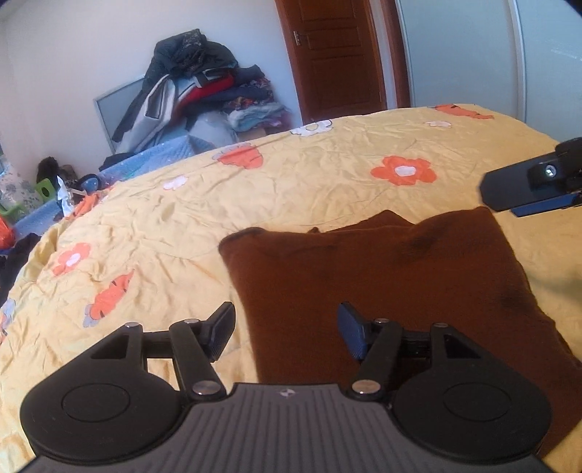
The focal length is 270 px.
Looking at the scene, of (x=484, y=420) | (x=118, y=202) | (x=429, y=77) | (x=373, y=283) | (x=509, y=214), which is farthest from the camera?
(x=429, y=77)

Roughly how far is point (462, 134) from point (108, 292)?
0.64 m

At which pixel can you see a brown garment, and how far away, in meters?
(382, 280), 0.187 meters

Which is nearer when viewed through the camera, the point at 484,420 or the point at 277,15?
the point at 484,420

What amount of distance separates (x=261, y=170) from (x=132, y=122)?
5.578 ft

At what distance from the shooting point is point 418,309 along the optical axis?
0.522 feet

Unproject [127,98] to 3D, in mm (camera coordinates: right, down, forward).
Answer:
(-1325, -1191, 1730)

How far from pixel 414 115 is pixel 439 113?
0.260 ft

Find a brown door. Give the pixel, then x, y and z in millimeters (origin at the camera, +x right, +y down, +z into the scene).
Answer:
[338, 58], at (443, -1596, 1938)

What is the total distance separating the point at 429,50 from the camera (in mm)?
894

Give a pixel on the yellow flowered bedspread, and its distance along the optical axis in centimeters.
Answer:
(291, 182), 38.8 centimeters

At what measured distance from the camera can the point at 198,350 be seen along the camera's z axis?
0.258ft

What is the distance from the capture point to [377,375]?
0.06 meters

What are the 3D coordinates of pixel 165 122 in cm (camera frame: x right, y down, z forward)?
(-74.6, -73.4, 142.3)

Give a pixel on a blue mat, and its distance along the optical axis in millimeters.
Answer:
(160, 160), 750 millimeters

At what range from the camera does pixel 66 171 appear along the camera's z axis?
1840 mm

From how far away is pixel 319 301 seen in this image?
0.18 metres

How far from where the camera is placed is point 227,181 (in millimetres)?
437

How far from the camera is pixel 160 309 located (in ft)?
0.78

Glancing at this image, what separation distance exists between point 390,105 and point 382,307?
2560 mm

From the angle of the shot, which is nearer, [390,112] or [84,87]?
[390,112]
